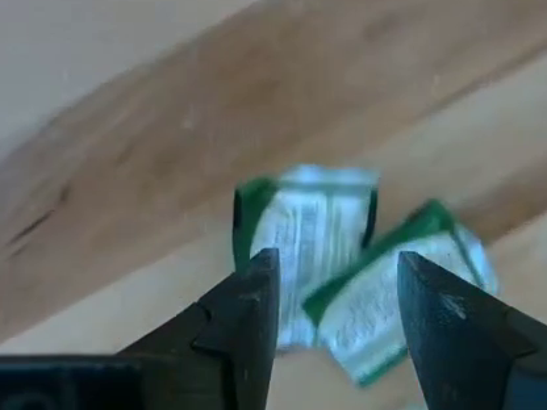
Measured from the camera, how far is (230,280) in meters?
0.09

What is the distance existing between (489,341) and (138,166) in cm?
8.5

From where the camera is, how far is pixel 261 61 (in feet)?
0.34

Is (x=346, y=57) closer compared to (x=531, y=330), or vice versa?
(x=531, y=330)

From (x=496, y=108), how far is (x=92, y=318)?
123 millimetres

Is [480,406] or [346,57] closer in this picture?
[480,406]

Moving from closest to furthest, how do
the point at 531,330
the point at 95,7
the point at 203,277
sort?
the point at 531,330
the point at 95,7
the point at 203,277

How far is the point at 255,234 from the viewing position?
11.0 cm

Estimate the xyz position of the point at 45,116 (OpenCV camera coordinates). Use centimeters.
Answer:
(-5.3, -2.1, 10.2)

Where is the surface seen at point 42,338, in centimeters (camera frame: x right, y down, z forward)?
(-6.1, 3.6, 11.8)

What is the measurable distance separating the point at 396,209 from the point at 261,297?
5.1 cm

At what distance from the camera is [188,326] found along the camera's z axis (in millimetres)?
69

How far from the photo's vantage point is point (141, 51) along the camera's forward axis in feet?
0.33

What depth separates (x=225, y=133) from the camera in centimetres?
10.7

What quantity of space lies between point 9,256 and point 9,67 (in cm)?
4.6

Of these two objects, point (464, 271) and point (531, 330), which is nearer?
point (531, 330)

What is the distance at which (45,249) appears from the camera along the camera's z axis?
0.11m

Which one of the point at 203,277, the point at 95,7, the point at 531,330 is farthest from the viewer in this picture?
the point at 203,277

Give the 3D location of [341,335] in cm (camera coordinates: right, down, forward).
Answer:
(1.9, 3.6, 11.6)

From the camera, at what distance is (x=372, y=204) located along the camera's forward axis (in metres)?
0.11

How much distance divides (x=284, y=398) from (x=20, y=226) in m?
0.09

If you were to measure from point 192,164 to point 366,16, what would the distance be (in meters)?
0.06

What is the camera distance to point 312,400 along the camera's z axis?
5.19 inches
